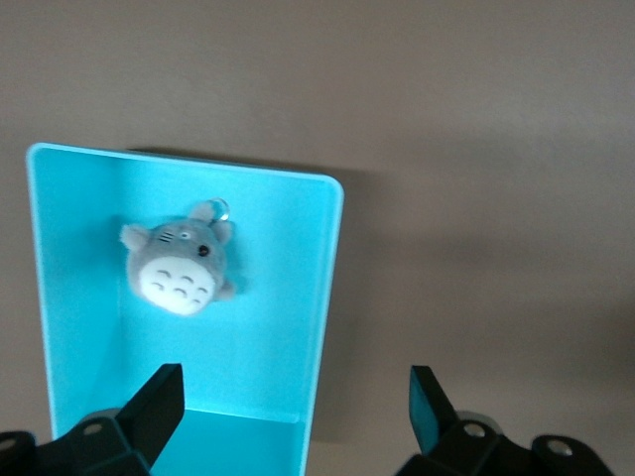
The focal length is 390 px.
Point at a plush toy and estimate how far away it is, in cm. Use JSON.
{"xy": [177, 262], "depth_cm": 34.4}
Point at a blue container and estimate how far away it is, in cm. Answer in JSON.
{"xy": [250, 352], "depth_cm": 44.1}
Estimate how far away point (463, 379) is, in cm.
44.2
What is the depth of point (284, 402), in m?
0.458
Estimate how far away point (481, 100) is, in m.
0.360
